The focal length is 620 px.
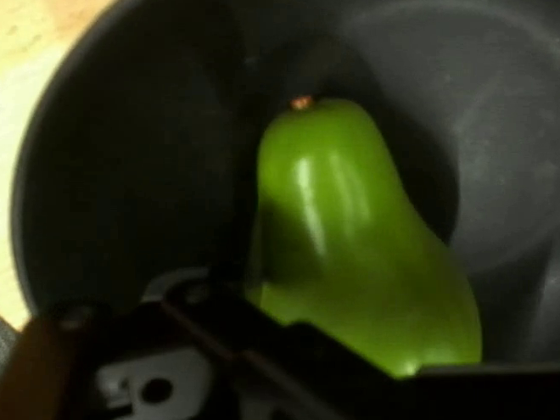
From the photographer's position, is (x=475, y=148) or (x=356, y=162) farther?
(x=475, y=148)

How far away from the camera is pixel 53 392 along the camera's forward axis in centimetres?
9.1

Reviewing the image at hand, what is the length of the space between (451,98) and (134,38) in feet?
0.29

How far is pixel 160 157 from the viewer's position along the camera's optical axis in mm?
157

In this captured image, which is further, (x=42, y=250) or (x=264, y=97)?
(x=264, y=97)

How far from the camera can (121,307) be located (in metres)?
0.16

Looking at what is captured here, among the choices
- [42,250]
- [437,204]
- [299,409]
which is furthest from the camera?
[437,204]

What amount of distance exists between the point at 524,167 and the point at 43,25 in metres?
0.14

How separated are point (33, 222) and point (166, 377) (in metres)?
0.04

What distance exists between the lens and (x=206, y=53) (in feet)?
0.47

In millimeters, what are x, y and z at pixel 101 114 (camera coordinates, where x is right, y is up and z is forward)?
(-35, 19, 128)

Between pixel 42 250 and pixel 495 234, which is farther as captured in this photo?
pixel 495 234

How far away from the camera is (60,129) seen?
0.391 ft

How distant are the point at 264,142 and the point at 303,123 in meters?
0.01

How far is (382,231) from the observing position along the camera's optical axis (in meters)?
0.15

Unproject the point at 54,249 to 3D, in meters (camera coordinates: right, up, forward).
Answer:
(-0.047, -0.008, 0.136)

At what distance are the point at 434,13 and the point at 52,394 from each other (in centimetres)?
11.9

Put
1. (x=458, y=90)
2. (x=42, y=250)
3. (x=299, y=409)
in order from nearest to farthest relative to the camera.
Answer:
(x=299, y=409) → (x=42, y=250) → (x=458, y=90)

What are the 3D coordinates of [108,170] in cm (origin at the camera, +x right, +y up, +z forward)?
(-3.8, 0.9, 14.2)

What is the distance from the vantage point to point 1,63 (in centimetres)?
18.2

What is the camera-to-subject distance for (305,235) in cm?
15.3

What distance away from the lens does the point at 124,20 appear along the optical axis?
0.348 feet

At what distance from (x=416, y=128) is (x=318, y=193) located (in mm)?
40
